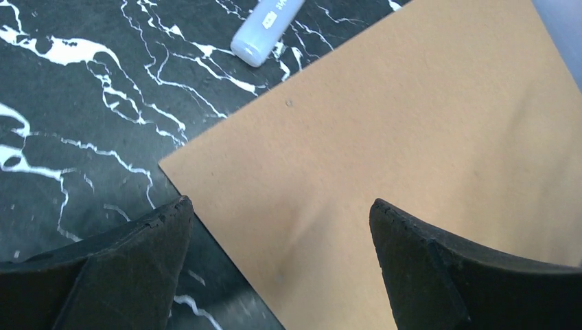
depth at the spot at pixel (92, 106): 15.7 cm
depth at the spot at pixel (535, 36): 31.5 cm
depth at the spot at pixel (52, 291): 5.9 cm
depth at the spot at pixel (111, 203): 15.4 cm
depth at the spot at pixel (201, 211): 16.9 cm
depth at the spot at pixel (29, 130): 14.5 cm
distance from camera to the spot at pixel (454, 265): 7.6 cm
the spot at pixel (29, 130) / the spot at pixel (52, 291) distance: 12.5 cm
